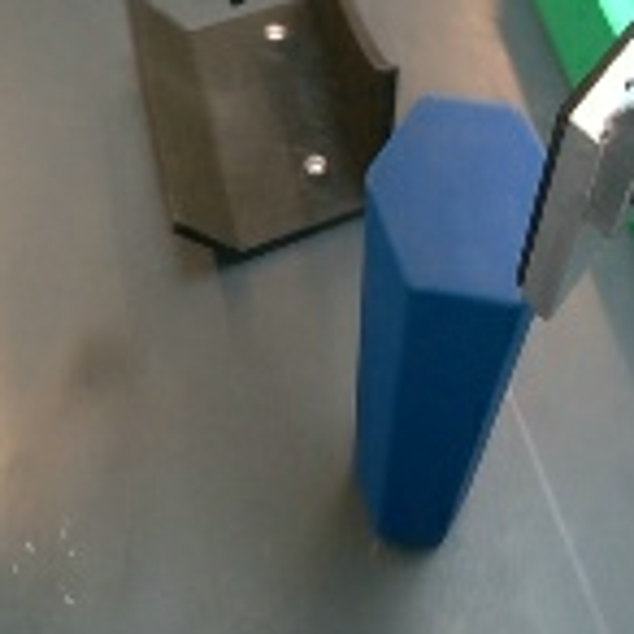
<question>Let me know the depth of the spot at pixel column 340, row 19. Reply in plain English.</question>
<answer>In this image, the depth of the spot at pixel column 340, row 19 is roughly 0.323 meters.</answer>
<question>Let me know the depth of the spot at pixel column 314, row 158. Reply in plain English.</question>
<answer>In this image, the depth of the spot at pixel column 314, row 158 is roughly 0.340 meters.</answer>
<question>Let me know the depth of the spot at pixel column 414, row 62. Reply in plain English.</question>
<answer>In this image, the depth of the spot at pixel column 414, row 62 is roughly 0.381 meters.</answer>
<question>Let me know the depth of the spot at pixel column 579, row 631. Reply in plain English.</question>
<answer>In this image, the depth of the spot at pixel column 579, row 631 is roughly 0.267 meters.</answer>
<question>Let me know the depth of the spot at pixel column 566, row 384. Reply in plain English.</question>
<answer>In this image, the depth of the spot at pixel column 566, row 384 is roughly 0.305 meters.</answer>
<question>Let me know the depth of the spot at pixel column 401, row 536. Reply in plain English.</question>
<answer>In this image, the depth of the spot at pixel column 401, row 536 is roughly 0.274 meters.</answer>
